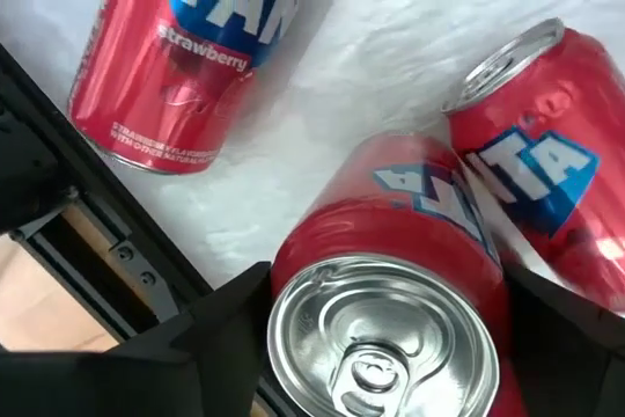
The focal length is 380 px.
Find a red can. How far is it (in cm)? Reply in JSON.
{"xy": [558, 139], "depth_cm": 13.0}
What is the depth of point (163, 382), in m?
0.048
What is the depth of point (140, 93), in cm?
14.1
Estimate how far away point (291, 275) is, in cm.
8.4
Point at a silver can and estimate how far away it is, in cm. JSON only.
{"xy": [383, 349], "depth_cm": 8.1}
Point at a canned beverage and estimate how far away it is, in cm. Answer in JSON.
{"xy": [177, 51], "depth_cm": 13.4}
